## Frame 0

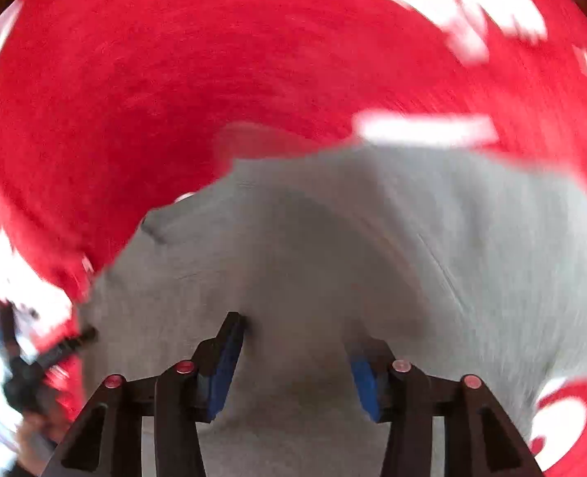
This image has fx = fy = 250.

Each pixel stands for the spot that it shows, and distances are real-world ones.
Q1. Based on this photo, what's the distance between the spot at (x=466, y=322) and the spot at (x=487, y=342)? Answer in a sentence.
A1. The 3D distance between the spot at (x=466, y=322) and the spot at (x=487, y=342) comes to 19 mm.

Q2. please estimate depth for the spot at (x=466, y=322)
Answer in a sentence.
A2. The spot at (x=466, y=322) appears at a camera distance of 112 mm.

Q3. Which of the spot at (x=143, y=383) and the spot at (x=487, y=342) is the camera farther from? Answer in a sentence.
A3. Checking the spot at (x=143, y=383) against the spot at (x=487, y=342), the farther from the camera turns out to be the spot at (x=487, y=342).

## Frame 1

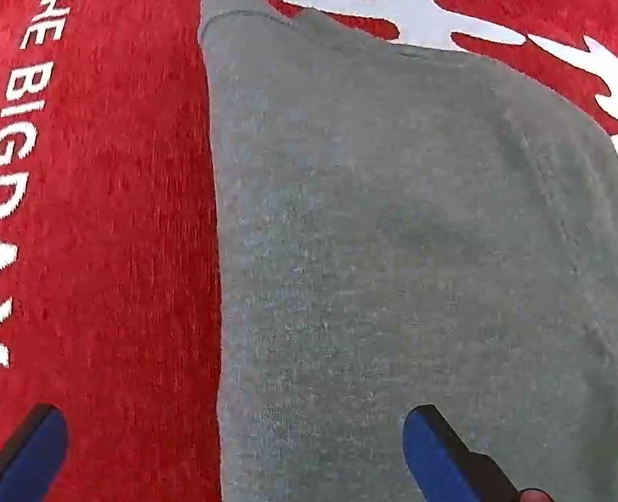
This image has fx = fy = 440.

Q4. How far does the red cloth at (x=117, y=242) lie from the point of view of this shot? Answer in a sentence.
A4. From the lens, the red cloth at (x=117, y=242) is about 221 mm away.

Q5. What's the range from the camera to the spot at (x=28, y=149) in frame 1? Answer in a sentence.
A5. The distance from the camera to the spot at (x=28, y=149) in frame 1 comes out to 235 mm.

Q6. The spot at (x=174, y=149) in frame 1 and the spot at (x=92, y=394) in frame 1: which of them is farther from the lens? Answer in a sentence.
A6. Of the spot at (x=174, y=149) in frame 1 and the spot at (x=92, y=394) in frame 1, the one with the larger depth is the spot at (x=174, y=149) in frame 1.

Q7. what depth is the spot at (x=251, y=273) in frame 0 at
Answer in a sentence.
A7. The camera sees the spot at (x=251, y=273) in frame 0 at a depth of 156 mm.

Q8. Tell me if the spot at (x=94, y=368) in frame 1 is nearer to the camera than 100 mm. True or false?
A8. false

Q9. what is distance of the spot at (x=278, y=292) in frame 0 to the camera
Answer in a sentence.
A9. The z-distance from the camera to the spot at (x=278, y=292) in frame 0 is 147 mm.

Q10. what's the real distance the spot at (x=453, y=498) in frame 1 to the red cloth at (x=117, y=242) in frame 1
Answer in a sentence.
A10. The 3D distance between the spot at (x=453, y=498) in frame 1 and the red cloth at (x=117, y=242) in frame 1 comes to 205 mm.

